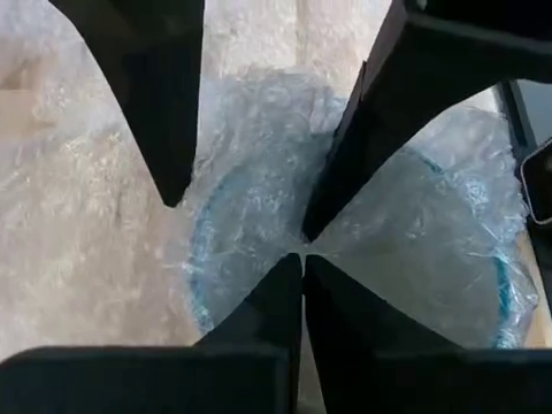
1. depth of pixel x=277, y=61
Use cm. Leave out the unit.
25.6
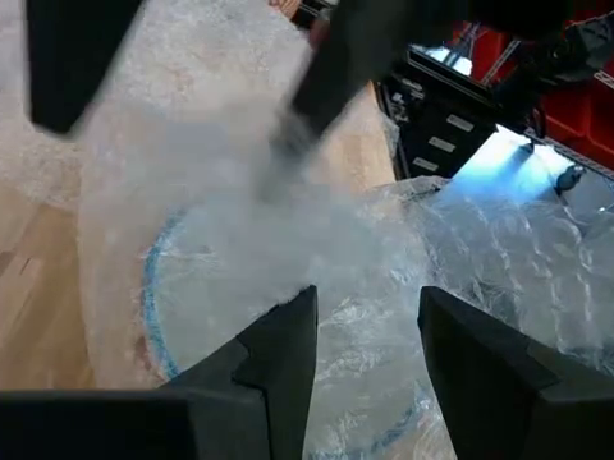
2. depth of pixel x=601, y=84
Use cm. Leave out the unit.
171.1
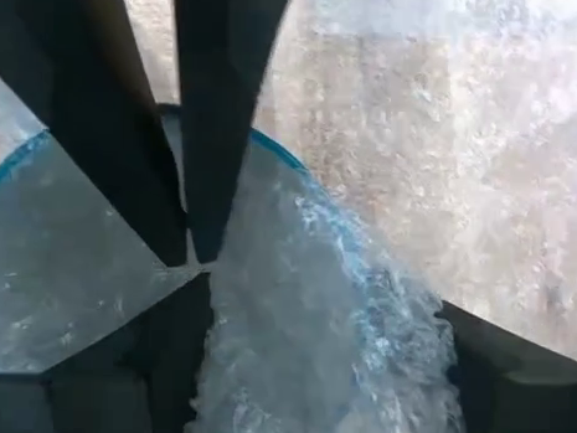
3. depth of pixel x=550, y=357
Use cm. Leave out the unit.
6.6
